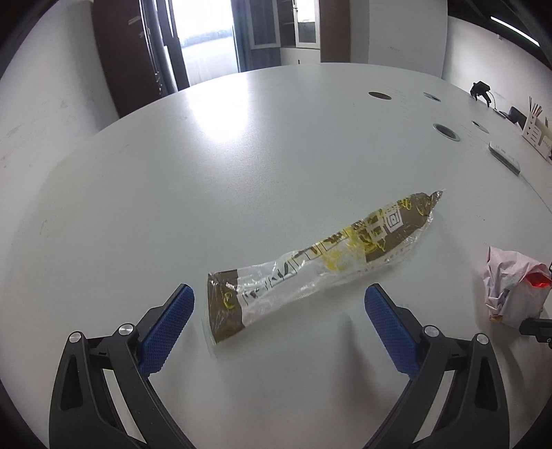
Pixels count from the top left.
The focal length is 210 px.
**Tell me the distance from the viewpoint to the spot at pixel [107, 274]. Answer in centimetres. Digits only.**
12.9

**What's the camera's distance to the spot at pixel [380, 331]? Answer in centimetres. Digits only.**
8.4

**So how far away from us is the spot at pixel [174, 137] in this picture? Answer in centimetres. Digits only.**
25.8

